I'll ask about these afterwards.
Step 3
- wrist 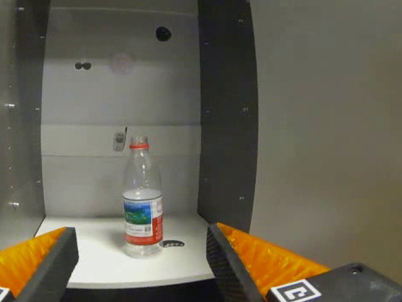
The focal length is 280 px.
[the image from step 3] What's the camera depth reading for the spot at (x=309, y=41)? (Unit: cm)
Looks like 25.8cm.
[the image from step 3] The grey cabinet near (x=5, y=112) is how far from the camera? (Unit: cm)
It's about 29.0cm away.
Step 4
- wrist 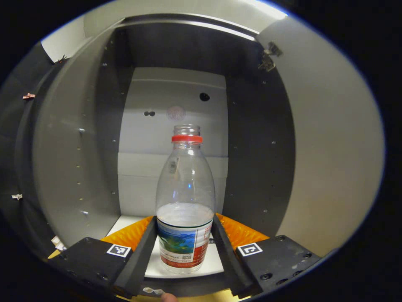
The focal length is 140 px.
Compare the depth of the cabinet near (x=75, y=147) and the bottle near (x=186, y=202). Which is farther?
My answer is the cabinet.
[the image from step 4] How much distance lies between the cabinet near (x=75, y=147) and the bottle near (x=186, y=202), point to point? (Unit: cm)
Around 18.7cm.
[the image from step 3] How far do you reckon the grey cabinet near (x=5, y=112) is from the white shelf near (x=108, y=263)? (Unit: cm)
I'd say 30.4cm.
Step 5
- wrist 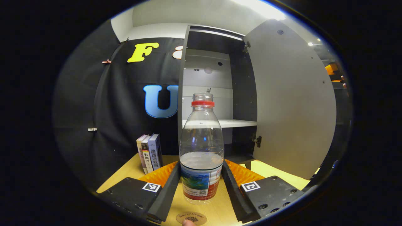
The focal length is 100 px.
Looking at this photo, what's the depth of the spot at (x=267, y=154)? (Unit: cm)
The camera is 32.3cm from the spot at (x=267, y=154).
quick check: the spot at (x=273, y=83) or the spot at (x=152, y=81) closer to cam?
That would be the spot at (x=273, y=83).
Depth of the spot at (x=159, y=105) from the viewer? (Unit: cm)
The depth is 72.2cm.
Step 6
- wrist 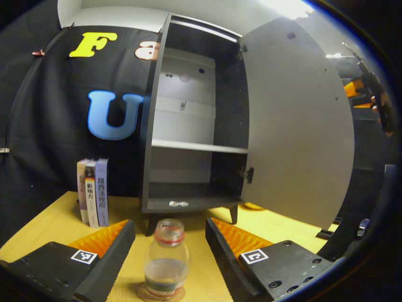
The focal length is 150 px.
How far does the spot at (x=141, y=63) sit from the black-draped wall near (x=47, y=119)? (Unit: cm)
~67.5cm
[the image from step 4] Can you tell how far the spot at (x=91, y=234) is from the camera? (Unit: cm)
Approximately 13.9cm.
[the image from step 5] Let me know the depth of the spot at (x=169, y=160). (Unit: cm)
I'd estimate 63.6cm.
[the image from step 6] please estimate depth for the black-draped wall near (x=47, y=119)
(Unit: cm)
I'd say 46.2cm.
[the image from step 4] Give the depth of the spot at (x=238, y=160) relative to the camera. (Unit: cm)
Depth: 36.7cm.
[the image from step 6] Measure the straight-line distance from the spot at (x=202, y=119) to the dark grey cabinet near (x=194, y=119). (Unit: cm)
Straight line: 4.5cm.
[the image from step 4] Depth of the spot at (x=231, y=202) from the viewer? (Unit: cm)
The depth is 37.3cm.
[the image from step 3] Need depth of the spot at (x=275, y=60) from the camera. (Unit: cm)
It's roughly 32.2cm from the lens.
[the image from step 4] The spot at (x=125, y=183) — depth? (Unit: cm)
It's roughly 34.0cm from the lens.
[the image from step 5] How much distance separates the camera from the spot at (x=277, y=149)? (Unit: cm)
Estimated at 27.7cm.
